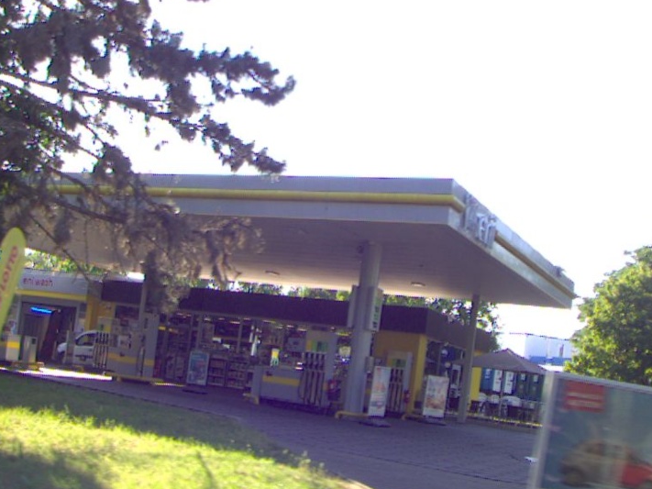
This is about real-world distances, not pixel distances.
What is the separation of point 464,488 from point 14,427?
6.47 meters

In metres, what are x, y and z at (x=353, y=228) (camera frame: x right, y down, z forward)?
(0.66, -0.33, 22.82)

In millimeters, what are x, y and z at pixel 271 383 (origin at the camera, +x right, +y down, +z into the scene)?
(-1519, 3738, 25059)

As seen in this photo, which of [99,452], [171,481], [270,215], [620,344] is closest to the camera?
[171,481]

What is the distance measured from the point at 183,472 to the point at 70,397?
8775 mm

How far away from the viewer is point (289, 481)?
1037cm

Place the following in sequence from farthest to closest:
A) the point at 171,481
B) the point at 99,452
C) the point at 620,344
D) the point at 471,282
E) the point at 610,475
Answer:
1. the point at 620,344
2. the point at 471,282
3. the point at 99,452
4. the point at 171,481
5. the point at 610,475

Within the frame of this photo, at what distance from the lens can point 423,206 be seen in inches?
816

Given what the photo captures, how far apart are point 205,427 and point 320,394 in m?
8.95

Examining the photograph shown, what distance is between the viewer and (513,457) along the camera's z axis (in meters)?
20.5

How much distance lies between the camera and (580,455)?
546 centimetres

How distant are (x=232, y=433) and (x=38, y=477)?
717 cm

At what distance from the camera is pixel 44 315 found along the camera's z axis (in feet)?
149

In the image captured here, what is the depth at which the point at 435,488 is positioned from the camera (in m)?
12.4

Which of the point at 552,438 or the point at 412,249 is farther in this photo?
the point at 412,249

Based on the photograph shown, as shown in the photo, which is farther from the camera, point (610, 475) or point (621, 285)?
point (621, 285)

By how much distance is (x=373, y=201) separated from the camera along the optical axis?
21.2 meters

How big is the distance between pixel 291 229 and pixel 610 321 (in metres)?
33.9

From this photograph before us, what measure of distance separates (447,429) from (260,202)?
31.8 feet

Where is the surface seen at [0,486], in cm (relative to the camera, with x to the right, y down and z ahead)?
(-281, 200, 749)

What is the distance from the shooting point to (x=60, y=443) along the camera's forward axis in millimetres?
11236

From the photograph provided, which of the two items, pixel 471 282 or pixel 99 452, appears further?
pixel 471 282

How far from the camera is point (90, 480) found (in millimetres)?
8665
